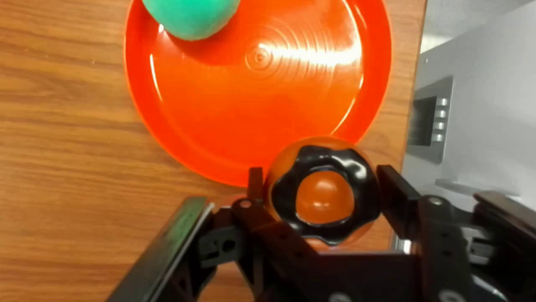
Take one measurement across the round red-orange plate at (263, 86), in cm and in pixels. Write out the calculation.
Actual size ≈ 18.4 cm
Edges: (131, 92), (384, 92)
Apparent size = 384 − 131 = 253 px
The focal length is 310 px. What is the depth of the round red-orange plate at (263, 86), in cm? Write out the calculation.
Depth = focal length × actual size / apparent size = 310 × 18.4 / 253 = 22.5 cm
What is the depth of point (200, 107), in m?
0.24
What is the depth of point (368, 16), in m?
0.23
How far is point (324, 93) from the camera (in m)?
0.24
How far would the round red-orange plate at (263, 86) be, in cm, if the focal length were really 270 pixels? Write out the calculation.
Depth = focal length × actual size / apparent size = 270 × 18.4 / 253 = 19.6 cm
